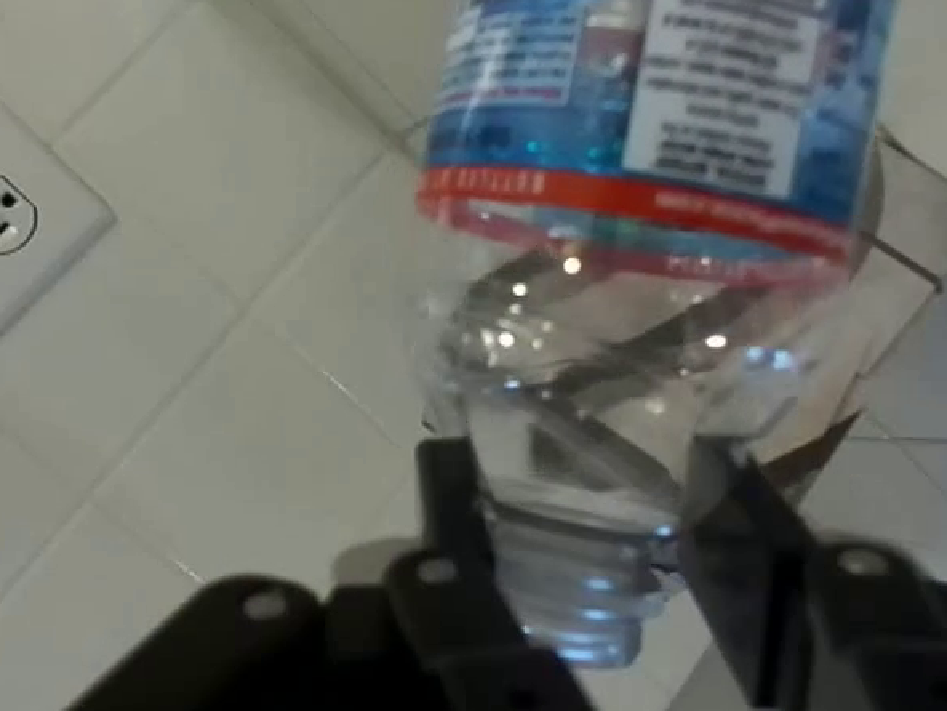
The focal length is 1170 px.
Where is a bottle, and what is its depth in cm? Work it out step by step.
Pixel: (651, 128)
Edges: (428, 159), (854, 241)
Apparent size = √((854 − 428)² + (241 − 159)²) = 434 px
True size ≈ 5.4 cm
Distance from the camera = focal length × true size / apparent size = 1170 × 5.4 / 434 = 14.6 cm
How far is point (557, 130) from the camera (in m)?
0.139
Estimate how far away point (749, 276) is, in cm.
13.8
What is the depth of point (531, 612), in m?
0.158
